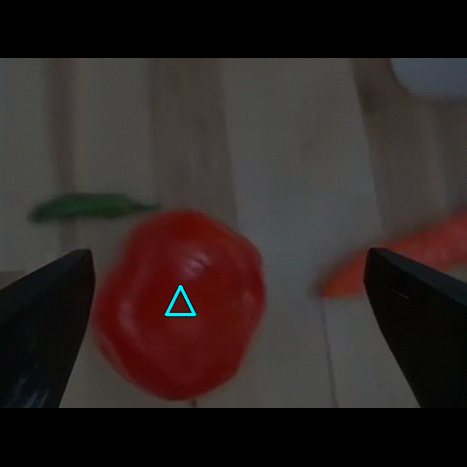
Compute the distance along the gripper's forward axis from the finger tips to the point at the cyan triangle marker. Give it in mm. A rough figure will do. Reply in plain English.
Roughly 44mm ahead of the tips.

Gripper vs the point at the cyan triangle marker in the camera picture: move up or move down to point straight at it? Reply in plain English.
Move the hand down.

